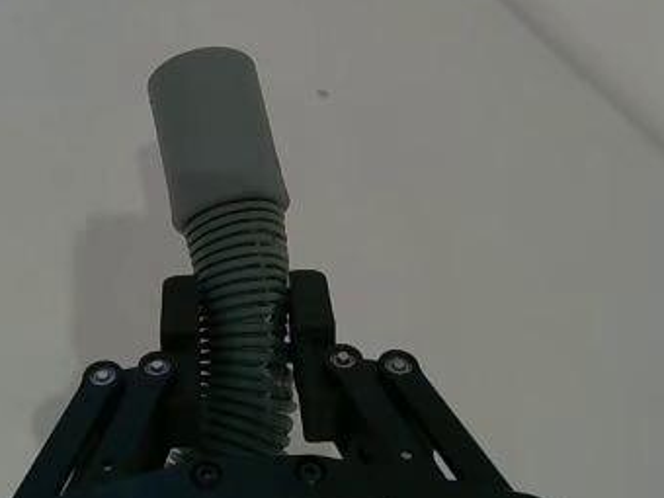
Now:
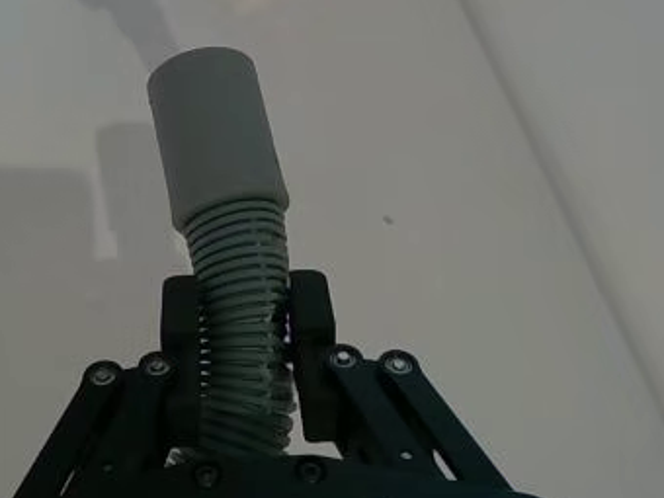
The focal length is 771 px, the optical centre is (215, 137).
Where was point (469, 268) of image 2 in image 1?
[429, 108]
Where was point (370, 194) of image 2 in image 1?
[293, 75]
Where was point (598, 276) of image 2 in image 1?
[580, 65]
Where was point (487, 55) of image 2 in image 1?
out of view
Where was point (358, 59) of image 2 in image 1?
out of view
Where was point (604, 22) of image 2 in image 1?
out of view
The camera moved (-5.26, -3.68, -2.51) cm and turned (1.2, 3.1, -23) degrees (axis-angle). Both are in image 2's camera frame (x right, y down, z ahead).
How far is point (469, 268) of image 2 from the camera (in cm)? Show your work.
In image 1: (429, 108)
Lens distortion: small
Corrected for the turn = (429, 108) rotated by (-1.2, -3.1, 23) degrees = (377, 201)
Parallax in x = 377 - 469 = -92 px
Pixels from centre = 377 - 215 = 162 px
Depth = (focal length * move right - pixels from centre * move ahead) / parallax = (771 * (-5.26) - 162 * (-2.51)) / (-92) = (-4055.46 - (-406.62)) / (-92) = -3648.84 / (-92) = 39.7 cm
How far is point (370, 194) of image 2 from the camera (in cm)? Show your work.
In image 1: (293, 75)
Lens distortion: small
Corrected for the turn = (293, 75) rotated by (-1.2, -3.1, 23) degrees = (267, 118)
Parallax in x = 267 - 370 = -103 px
Pixels from centre = 267 - 215 = 52 px
Depth = (focal length * move right - pixels from centre * move ahead) / parallax = (771 * (-5.26) - 52 * (-2.51)) / (-103) = (-4055.46 - (-130.52)) / (-103) = -3924.94 / (-103) = 38.1 cm
